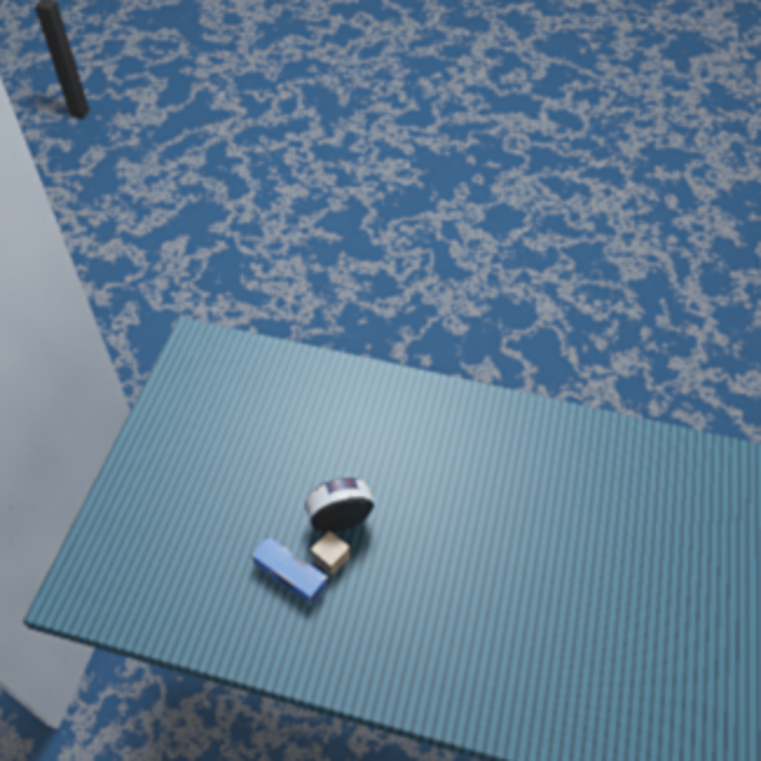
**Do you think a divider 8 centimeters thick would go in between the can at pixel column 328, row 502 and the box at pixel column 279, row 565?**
no

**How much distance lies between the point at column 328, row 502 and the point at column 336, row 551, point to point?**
approx. 7 centimeters

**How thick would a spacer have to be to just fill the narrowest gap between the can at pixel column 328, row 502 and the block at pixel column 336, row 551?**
approx. 1 centimeter

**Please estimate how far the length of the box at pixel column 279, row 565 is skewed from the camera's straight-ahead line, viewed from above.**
approx. 58°

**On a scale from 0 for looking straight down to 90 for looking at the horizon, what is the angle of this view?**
approx. 36°

